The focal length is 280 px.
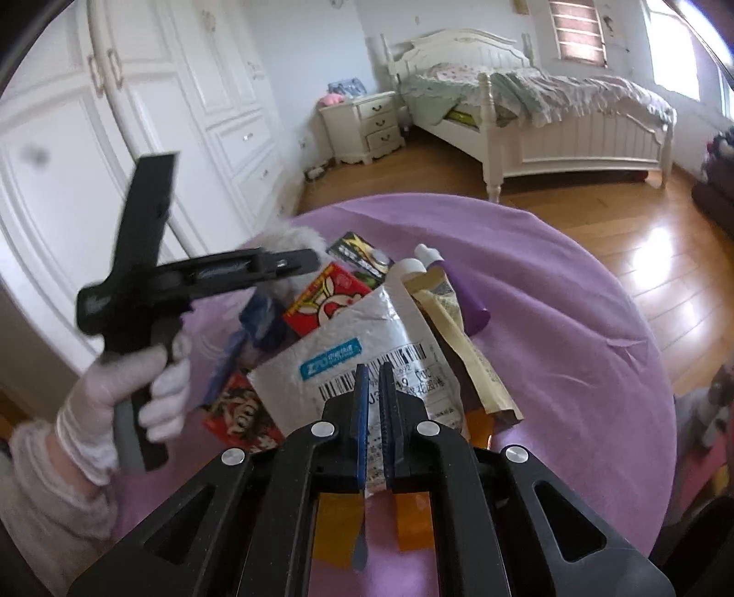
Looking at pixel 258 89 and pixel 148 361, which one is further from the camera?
pixel 258 89

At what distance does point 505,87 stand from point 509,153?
356 millimetres

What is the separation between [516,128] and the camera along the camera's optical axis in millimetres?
1050

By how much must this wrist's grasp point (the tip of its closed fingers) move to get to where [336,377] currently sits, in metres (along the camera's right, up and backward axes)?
(-0.018, 0.000, -0.013)

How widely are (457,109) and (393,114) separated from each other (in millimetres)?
1015

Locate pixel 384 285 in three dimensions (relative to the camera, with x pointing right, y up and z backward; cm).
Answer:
(0.9, 1.2, -16.1)

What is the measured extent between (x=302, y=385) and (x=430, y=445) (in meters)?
0.086

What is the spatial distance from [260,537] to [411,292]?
186 mm

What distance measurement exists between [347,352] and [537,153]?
5.221 ft

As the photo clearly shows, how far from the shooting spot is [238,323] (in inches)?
10.81

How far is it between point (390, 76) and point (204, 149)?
8.491ft

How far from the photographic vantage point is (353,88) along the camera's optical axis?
2.094 metres

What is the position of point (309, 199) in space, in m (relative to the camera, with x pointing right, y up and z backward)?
(-0.432, 0.787, -1.945)

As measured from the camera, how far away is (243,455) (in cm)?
6.8

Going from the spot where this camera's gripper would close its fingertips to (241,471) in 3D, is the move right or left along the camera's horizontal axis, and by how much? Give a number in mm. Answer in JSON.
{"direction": "left", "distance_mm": 36}

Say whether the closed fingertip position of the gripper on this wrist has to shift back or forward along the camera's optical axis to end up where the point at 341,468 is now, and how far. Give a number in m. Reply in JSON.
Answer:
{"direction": "back", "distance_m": 0.058}

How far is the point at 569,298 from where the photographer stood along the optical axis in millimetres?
190

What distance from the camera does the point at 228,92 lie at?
35.48 inches

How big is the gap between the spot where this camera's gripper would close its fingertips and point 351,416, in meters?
0.038

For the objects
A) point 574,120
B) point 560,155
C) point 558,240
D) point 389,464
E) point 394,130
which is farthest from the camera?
point 394,130

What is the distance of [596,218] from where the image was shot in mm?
1091

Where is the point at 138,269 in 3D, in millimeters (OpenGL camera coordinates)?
(-122, 20, -113)

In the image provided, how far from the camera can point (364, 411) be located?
0.312ft

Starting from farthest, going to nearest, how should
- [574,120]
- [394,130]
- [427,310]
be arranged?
[394,130] → [574,120] → [427,310]

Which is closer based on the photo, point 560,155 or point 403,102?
point 560,155

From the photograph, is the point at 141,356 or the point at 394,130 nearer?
the point at 141,356

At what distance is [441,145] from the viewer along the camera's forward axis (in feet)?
7.195
